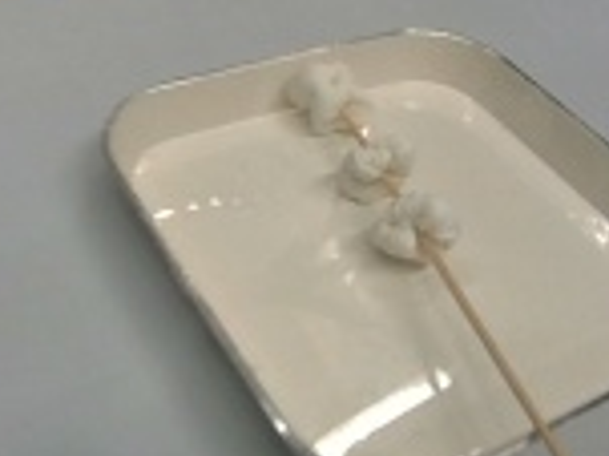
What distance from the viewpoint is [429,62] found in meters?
0.33

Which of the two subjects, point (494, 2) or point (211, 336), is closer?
point (211, 336)

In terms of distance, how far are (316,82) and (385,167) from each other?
0.04 metres

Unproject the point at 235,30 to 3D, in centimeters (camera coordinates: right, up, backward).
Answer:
(-2.7, 7.7, -33.9)

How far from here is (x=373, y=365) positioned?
233 millimetres

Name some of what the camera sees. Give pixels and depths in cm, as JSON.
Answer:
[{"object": "skewer", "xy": [490, 349], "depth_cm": 22.9}]

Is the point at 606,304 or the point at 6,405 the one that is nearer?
the point at 6,405

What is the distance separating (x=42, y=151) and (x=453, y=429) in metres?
0.15

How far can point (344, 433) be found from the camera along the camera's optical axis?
0.710ft

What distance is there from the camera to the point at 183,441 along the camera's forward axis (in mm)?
211

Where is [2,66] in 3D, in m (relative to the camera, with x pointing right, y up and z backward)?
(-0.106, 0.057, -0.302)

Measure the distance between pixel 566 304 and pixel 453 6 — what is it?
0.17 metres

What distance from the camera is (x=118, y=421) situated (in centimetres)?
21.1

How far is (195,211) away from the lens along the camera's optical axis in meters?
0.26

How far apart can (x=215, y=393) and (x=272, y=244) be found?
53 millimetres

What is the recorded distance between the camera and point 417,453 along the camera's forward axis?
0.22m

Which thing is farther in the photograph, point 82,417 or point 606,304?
point 606,304

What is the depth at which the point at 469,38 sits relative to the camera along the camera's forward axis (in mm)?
325
